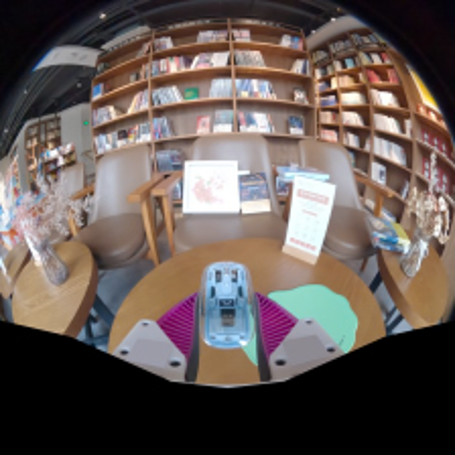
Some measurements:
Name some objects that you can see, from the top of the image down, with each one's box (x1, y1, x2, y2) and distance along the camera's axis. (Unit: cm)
1. dark blue book: [288, 116, 305, 134], 165.6 cm
2. brown leather chair: [152, 132, 286, 254], 96.0 cm
3. brown leather chair: [299, 140, 392, 260], 69.5 cm
4. brown leather chair: [71, 144, 162, 270], 81.5 cm
5. white framed picture: [183, 160, 240, 213], 93.7 cm
6. dark blue book: [240, 173, 270, 213], 93.0 cm
7. white sign card: [282, 175, 335, 264], 38.6 cm
8. round wooden side table: [108, 238, 386, 384], 41.1 cm
9. mint green mat: [244, 284, 358, 366], 31.2 cm

